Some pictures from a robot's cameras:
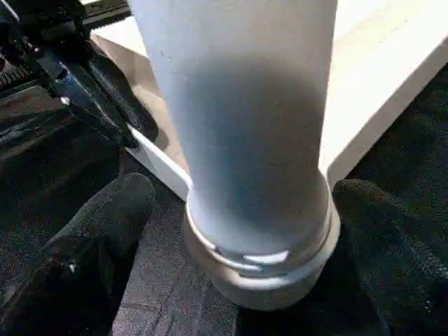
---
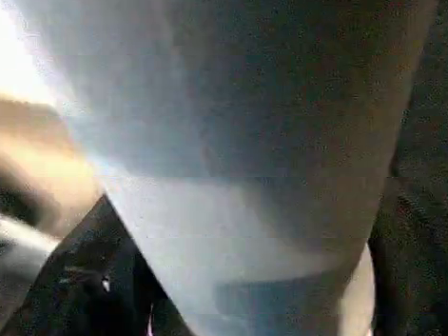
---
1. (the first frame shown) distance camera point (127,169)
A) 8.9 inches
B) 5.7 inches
A) 8.9 inches
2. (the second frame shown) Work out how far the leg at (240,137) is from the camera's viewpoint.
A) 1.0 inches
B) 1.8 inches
B) 1.8 inches
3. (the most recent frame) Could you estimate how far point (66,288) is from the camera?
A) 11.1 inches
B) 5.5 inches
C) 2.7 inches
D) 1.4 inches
C) 2.7 inches
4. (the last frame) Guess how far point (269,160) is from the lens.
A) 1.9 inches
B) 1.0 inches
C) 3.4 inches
A) 1.9 inches
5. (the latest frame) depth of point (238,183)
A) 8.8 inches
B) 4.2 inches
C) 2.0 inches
C) 2.0 inches
